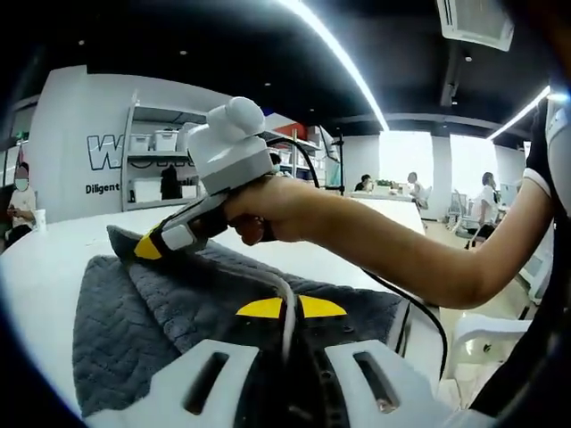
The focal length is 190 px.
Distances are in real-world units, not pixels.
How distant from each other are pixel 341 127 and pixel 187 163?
4354 mm

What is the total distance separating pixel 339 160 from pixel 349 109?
9.290 ft

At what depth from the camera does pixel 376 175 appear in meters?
5.074

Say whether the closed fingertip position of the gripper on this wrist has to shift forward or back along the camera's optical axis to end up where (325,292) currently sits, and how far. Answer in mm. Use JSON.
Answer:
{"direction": "forward", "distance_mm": 40}

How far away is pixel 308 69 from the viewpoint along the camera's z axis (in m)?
2.454

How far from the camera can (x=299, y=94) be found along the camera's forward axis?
10.899ft

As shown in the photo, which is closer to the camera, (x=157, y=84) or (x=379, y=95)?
(x=157, y=84)

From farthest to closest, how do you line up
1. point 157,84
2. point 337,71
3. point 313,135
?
point 313,135 > point 337,71 > point 157,84

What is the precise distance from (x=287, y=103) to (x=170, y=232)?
429.8 centimetres

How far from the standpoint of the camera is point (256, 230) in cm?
18.6

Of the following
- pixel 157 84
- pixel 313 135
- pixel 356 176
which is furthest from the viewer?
pixel 356 176

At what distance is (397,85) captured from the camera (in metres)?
2.706

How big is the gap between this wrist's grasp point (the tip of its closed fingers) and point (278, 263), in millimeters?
162

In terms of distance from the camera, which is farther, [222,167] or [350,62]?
[350,62]

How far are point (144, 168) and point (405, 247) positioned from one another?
9.448 feet

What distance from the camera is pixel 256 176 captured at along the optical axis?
0.156 meters

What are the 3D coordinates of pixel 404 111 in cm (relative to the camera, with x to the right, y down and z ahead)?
(302.0, -267.6, 372.1)

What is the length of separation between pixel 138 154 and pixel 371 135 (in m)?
5.728

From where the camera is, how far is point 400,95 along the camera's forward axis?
10.130 ft

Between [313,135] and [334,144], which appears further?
[313,135]

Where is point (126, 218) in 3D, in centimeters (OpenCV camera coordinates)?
(-66.3, 2.2, 56.0)

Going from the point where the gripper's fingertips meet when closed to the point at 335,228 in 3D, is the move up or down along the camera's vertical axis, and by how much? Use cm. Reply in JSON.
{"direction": "up", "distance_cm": 3.8}

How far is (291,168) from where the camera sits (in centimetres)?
369.0

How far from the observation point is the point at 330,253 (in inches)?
12.71

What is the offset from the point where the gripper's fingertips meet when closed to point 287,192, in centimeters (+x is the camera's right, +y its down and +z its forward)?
(0.2, -6.8, 2.7)

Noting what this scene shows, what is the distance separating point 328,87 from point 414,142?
3.173 metres

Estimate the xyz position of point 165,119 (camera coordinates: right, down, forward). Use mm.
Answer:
(-1698, -1290, 1963)
